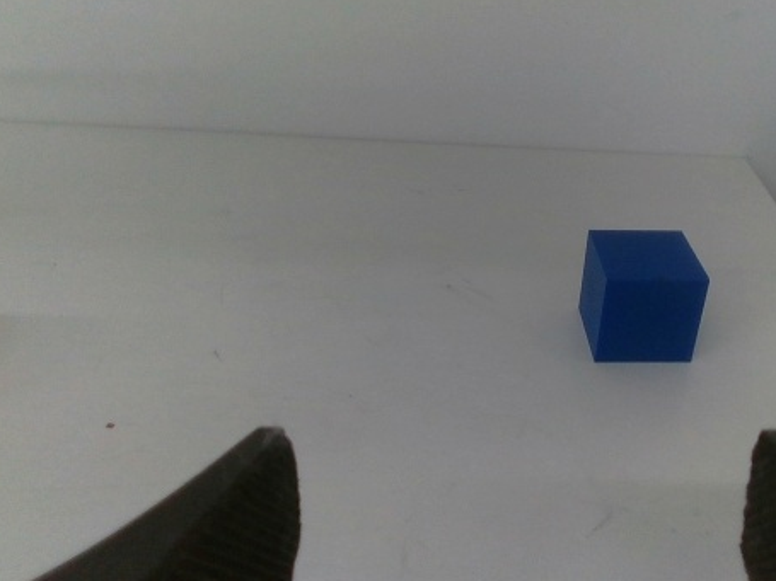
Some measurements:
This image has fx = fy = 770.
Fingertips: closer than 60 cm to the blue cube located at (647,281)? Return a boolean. True
